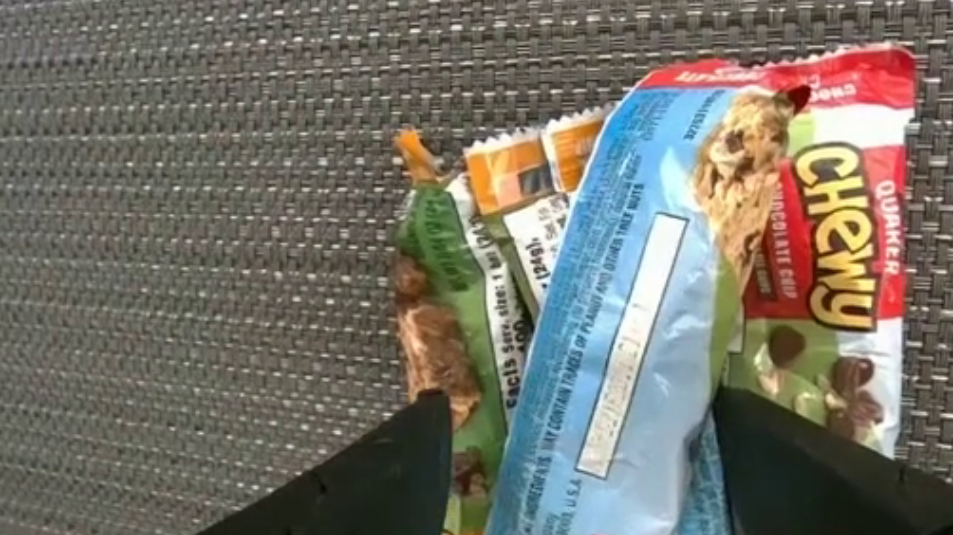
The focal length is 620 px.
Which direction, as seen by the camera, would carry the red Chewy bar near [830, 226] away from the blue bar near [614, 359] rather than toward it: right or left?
right

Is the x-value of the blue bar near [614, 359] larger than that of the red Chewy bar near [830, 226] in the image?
no

